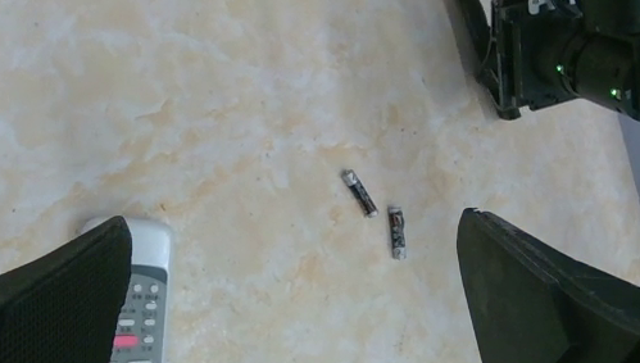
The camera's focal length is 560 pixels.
the white remote control at (139,340) further than 700 millimetres from cam
No.
Where along the depth axis is the spot at (166,350), counting from the camera in mm? Number only.
342
Please determine how far apart the spot at (166,350) and the white remote control at (139,340) are. (in mm) Number only.
31
nearer the camera? the spot at (185,98) or the spot at (9,112)
spot at (9,112)
Need the farther of the spot at (403,309) and the spot at (184,18) from the camera.
spot at (403,309)
I want to know how far the spot at (184,18) is from the spot at (422,312). (in mm) Number only.
306
